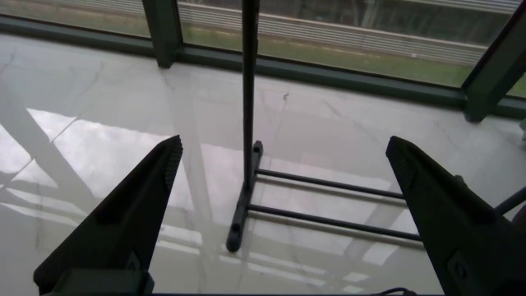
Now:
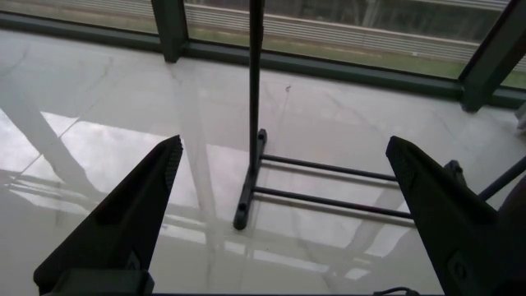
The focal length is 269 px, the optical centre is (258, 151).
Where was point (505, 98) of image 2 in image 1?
[510, 108]
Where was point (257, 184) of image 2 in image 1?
[252, 201]
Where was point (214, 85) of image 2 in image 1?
[208, 92]
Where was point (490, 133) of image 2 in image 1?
[494, 145]
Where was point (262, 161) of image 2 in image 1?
[257, 176]
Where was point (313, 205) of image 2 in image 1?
[310, 223]
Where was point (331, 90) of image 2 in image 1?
[330, 98]
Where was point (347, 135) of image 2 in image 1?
[346, 146]
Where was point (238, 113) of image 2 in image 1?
[233, 122]
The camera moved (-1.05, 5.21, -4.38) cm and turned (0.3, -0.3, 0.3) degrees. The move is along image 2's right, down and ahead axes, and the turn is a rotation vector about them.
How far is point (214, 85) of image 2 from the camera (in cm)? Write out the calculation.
Same point in image 1: (208, 92)
Lens distortion: small
Corrected for the turn = (208, 92) rotated by (-0.3, 0.3, -0.3) degrees = (209, 94)
Parallax in y = 94 − 85 = 9 px, too small to triangulate
Depth by eye ≈ 129.6 cm
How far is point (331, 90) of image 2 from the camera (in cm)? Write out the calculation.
Same point in image 1: (330, 98)
Lens distortion: small
Corrected for the turn = (330, 98) rotated by (-0.3, 0.3, -0.3) degrees = (331, 99)
Parallax in y = 99 − 90 = 9 px, too small to triangulate
Depth by eye ≈ 131.2 cm
